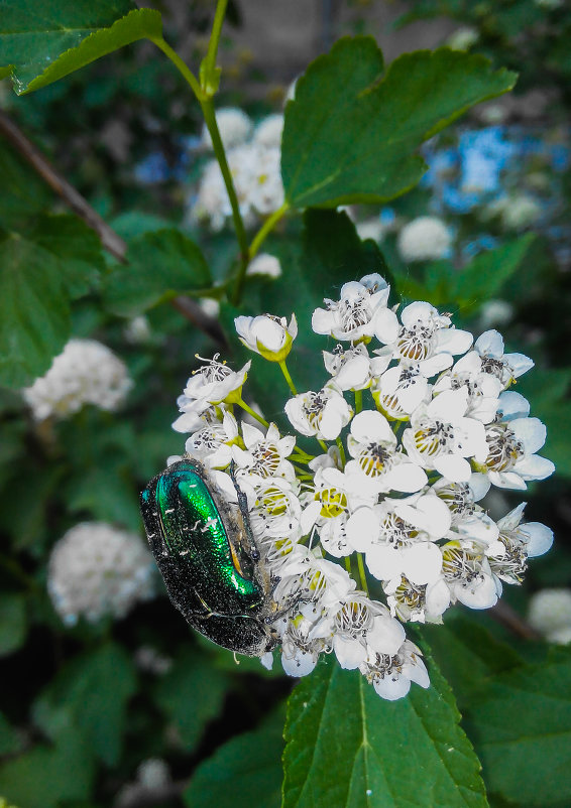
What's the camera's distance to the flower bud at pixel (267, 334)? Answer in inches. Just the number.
3.2

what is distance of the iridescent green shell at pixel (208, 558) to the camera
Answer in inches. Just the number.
3.1

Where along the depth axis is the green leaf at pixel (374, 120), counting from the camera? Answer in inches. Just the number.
3.6

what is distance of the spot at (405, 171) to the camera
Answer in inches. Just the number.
3.5

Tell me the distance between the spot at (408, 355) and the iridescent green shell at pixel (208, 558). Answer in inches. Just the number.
1.0

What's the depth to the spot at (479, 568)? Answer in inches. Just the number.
3.0

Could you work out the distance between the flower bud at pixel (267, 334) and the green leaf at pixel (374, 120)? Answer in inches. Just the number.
1.1

